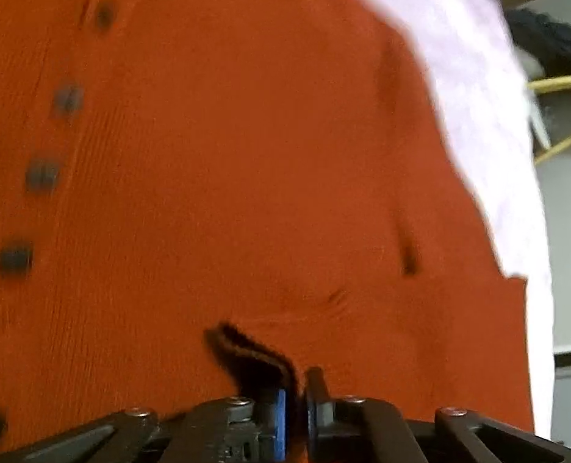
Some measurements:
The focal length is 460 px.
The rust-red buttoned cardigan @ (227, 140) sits 0.160 meters from the camera.
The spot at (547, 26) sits 1.883 meters from the camera.
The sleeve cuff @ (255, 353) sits 0.140 meters from the camera.
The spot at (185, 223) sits 0.140 meters from the camera.
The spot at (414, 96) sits 0.275 meters from the camera.
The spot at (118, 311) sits 0.116 meters from the camera.
